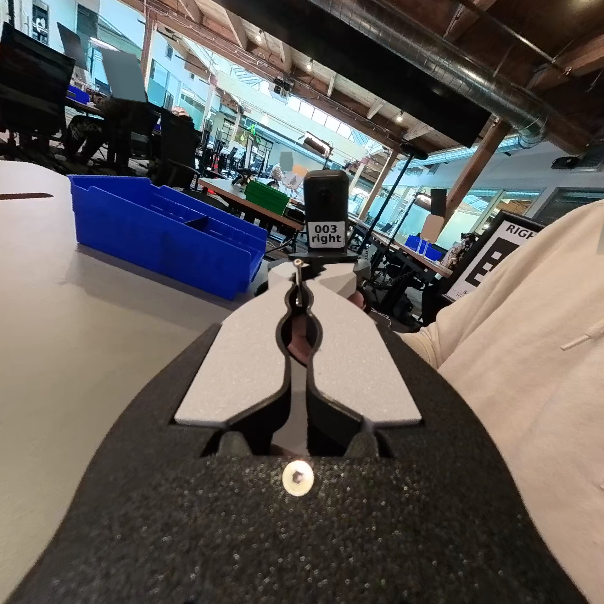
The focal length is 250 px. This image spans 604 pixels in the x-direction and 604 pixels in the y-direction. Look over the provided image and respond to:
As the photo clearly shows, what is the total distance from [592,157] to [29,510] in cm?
556.4

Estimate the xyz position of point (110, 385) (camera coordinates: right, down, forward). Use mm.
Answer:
(-179, 78, 237)

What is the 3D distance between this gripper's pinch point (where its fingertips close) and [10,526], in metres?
0.214

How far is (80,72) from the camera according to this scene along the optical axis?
9.359 ft

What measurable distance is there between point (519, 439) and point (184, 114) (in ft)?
14.318

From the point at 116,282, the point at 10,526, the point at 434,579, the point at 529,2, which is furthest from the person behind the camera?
the point at 529,2

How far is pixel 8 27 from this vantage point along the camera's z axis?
1.647 metres

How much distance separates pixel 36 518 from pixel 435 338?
482 mm

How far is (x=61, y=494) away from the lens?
163 millimetres

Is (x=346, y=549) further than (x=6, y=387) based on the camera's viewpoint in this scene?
No

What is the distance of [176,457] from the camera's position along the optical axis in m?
0.056

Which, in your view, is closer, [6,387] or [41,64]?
[6,387]

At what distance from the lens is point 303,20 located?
10.356 ft

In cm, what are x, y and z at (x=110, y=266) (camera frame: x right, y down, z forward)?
(-30.1, -5.6, 39.8)

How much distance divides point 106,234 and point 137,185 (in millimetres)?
171

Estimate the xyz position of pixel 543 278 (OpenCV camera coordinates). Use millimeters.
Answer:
(291, -28, 305)

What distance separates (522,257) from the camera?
340mm

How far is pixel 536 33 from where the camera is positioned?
2.621m

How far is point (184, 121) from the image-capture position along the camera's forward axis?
2.195m

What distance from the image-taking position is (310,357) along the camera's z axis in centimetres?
8.1

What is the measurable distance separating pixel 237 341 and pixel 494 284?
414mm

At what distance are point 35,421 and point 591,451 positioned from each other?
0.436 metres

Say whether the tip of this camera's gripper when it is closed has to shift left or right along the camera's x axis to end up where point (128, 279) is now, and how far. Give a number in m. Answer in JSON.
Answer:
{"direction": "left", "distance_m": 0.263}

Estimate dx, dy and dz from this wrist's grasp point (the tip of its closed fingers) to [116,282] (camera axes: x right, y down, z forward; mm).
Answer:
(-268, -19, 225)

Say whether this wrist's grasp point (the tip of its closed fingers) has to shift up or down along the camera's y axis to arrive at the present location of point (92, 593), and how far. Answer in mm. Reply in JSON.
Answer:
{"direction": "down", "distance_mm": 52}

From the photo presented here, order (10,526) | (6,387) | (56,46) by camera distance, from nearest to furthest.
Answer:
(10,526) < (6,387) < (56,46)

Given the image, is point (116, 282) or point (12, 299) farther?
point (116, 282)
